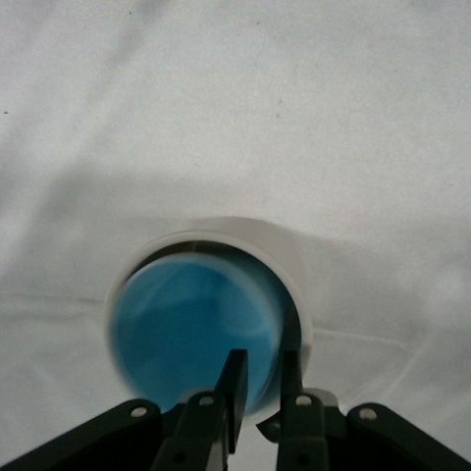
Forward gap along the gripper's pointing direction between gripper tips and the point at (191, 333)?
=> 0.012 meters.
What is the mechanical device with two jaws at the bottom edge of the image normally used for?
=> It is normally used for grasping and holding objects.
How do I reposition the tool tip sideways and up or down so it's aimed at the point at (191, 333)?
=> Left by 0.034 meters; up by 0.018 meters.
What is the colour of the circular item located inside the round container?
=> The circular item is blue.
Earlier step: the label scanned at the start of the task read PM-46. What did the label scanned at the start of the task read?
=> The label read PM-46.
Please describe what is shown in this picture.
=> The picture shows a robotic gripper positioned above a round, open container with a circular item inside it, resting on a wrinkled cloth-like surface.
